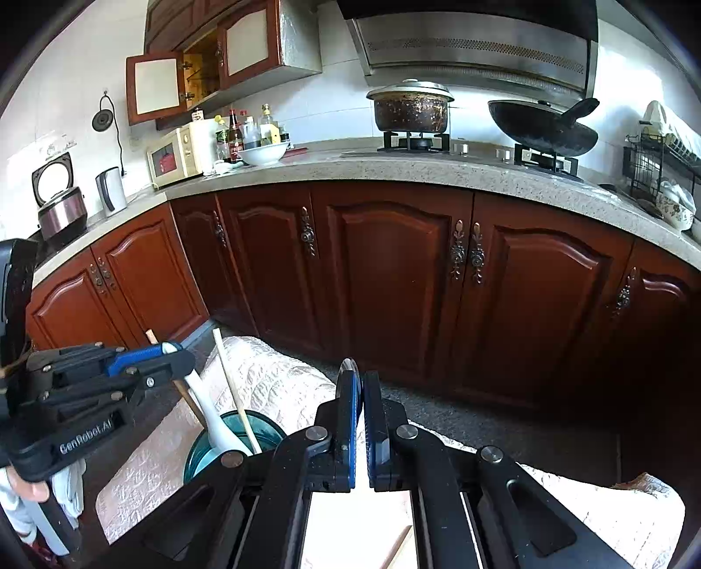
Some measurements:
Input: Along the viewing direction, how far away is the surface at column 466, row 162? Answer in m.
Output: That's 0.466 m.
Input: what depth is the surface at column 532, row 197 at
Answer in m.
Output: 0.399 m.
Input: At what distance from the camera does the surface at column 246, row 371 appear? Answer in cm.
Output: Depth: 38.1 cm.
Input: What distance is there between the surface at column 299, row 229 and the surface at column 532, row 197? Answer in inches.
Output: roughly 23.1 in
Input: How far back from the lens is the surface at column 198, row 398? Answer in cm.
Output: Maybe 16.4 cm.
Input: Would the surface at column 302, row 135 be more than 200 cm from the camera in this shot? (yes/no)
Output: no
